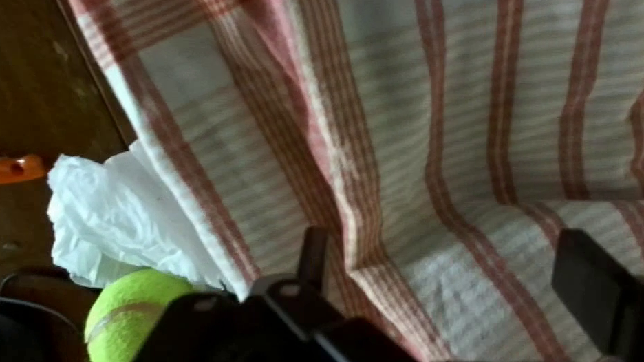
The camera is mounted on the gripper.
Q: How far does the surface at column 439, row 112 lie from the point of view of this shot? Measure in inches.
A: 7.8
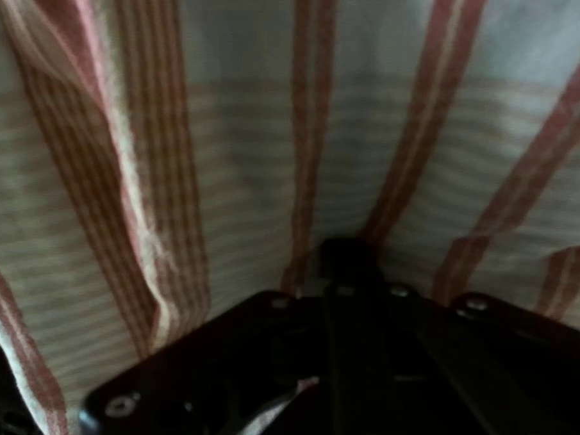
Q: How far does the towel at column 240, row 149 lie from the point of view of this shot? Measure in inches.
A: 4.7
